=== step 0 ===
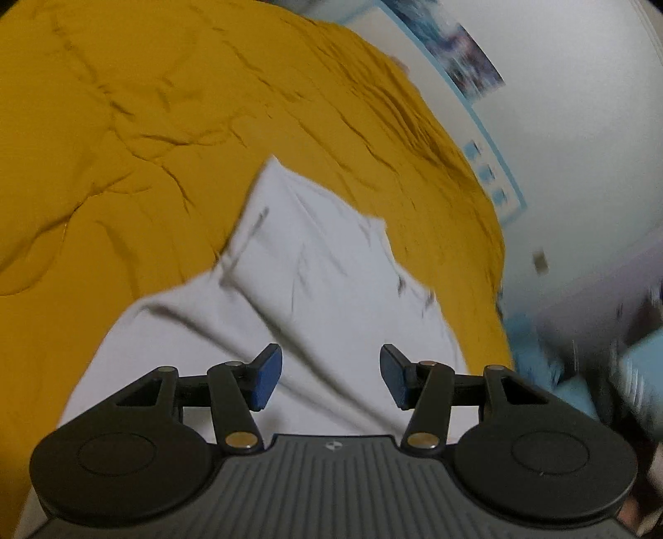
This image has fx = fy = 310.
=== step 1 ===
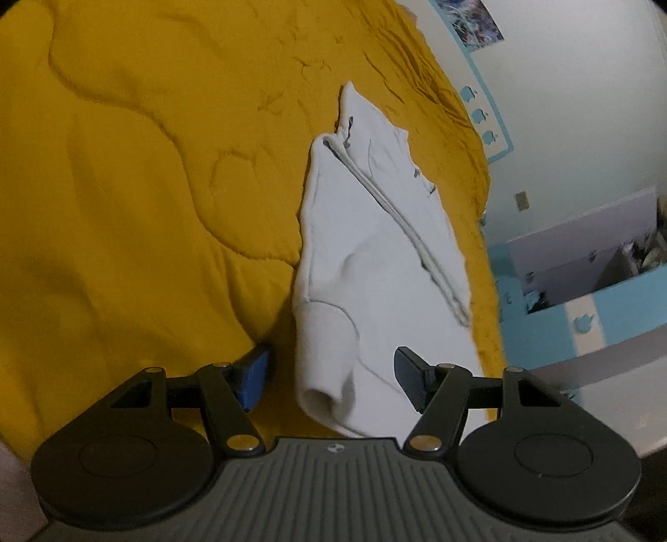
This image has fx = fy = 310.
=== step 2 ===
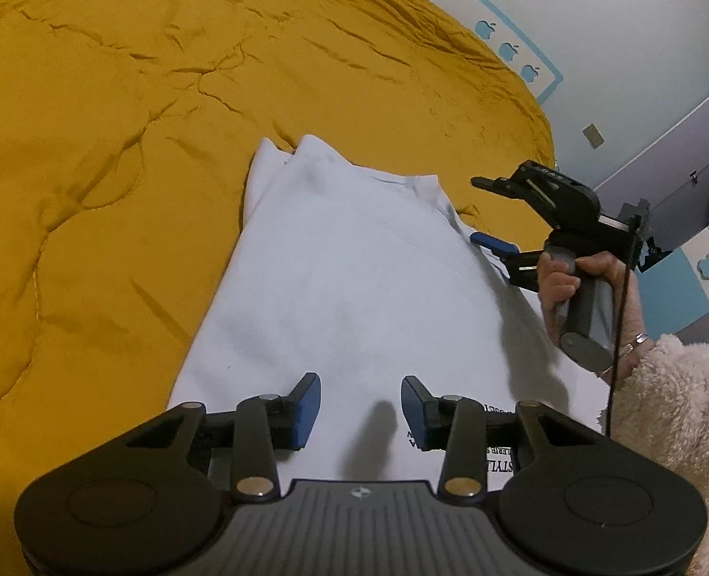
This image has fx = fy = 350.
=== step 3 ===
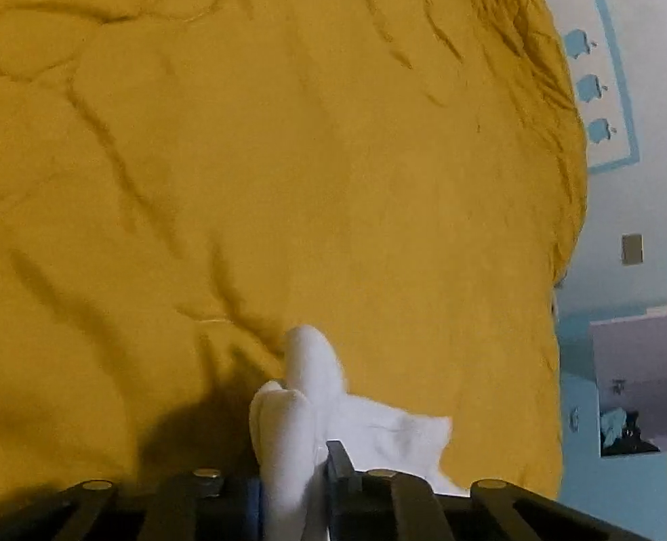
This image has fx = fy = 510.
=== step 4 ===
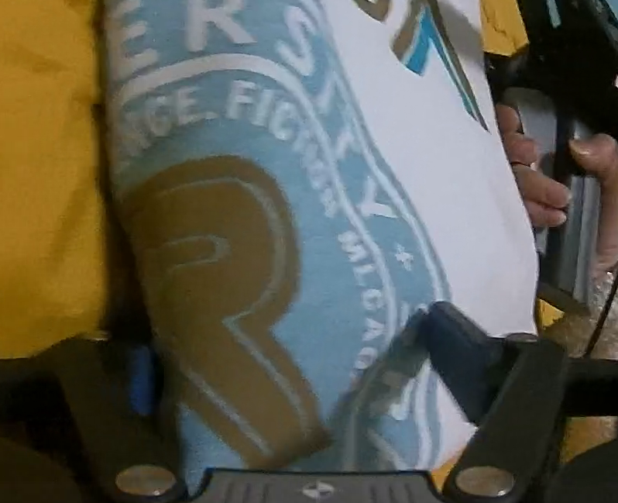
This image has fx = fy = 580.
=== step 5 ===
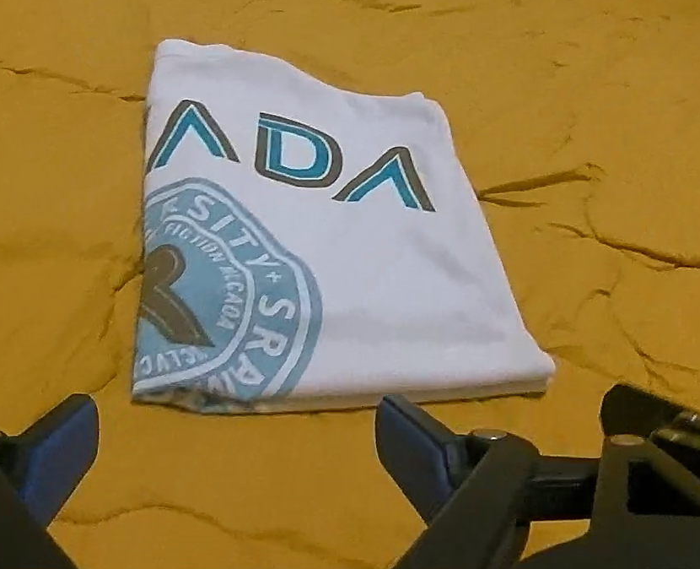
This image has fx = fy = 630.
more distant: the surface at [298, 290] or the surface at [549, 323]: the surface at [549, 323]
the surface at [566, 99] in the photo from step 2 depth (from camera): 66 in
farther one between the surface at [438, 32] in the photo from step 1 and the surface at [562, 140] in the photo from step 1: the surface at [562, 140] in the photo from step 1
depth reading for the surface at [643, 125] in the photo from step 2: 63 in
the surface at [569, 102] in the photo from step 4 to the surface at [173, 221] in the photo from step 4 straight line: 12 in
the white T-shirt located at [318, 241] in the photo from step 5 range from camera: 17 in
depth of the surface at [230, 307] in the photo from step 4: 5 in
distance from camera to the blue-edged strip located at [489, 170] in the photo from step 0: 68 in
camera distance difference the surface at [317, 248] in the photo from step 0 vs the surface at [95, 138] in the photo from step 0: 7 in
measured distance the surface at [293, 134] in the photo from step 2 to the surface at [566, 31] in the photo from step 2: 81 in
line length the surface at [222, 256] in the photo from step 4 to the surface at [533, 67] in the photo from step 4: 12 in
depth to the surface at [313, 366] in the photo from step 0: 10 in
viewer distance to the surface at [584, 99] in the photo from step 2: 64 in
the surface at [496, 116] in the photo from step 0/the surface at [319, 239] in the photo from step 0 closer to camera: the surface at [319, 239] in the photo from step 0
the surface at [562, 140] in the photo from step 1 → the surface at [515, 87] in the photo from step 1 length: 22 in
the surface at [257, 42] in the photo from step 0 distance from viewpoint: 20 in
